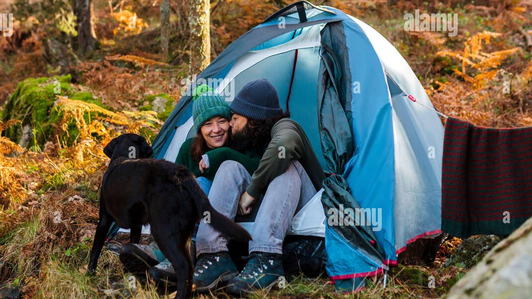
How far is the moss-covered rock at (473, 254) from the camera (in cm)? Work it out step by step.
Edges: (445, 265), (501, 238)
Physical size ≈ 42.8 cm
Apparent size = √((501 - 445)² + (265 - 238)²) = 62 px
Focal length ≈ 500 px
Distance from the camera = focal length × physical size / apparent size = 500 × 42.8 / 62 = 345.2 cm
